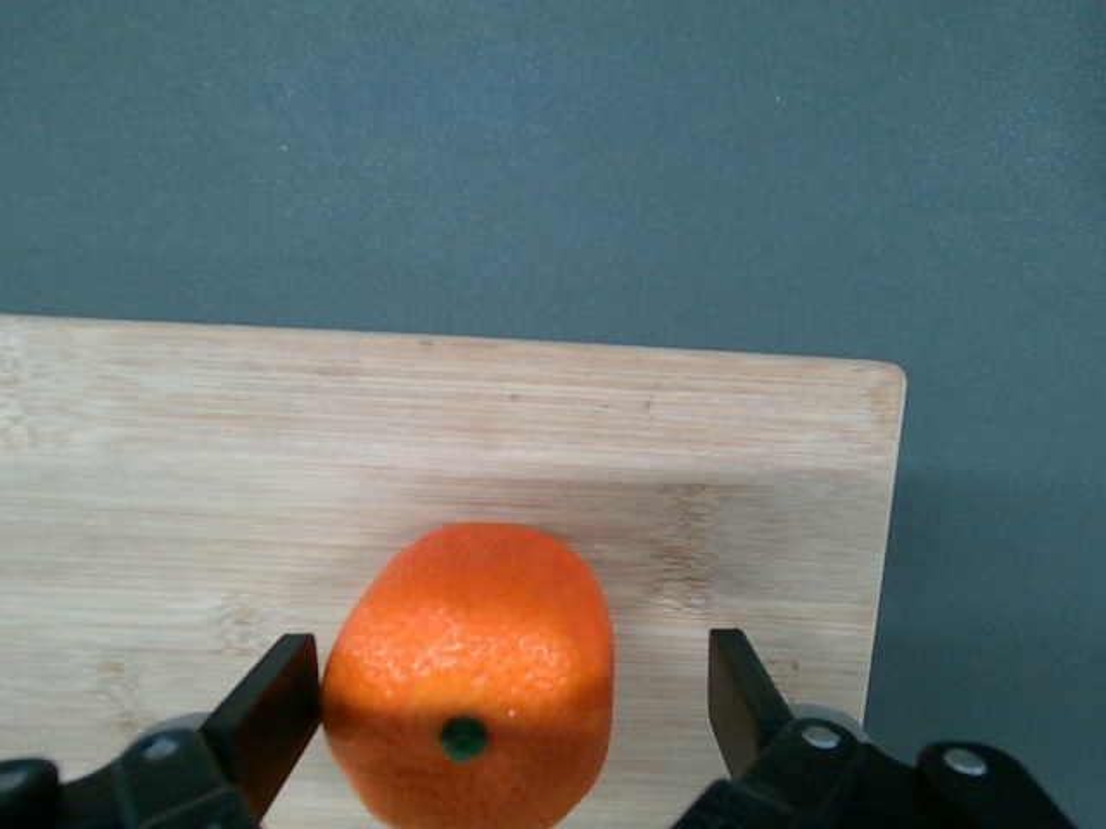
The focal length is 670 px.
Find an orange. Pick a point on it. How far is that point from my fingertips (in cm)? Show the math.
Where the fingertips would meet: pixel (516, 675), depth ≈ 16.4 cm
Orange: pixel (470, 674), depth ≈ 13.1 cm
Forward = object depth − fingertip depth = 13.1 − 16.4 = -3.3 cm
Right of the fingertips ≈ -0.7 cm
Down from the fingertips ≈ -1.3 cm
Total distance = √(forward² + right² + down²) = √((-3.3)² + (-0.7)² + (-1.3)²) = 3.6 cm
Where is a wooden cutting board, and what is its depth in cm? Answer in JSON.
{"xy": [213, 484], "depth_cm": 18.3}
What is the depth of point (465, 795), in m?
0.131
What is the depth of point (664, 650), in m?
0.191
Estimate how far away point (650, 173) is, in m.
0.183
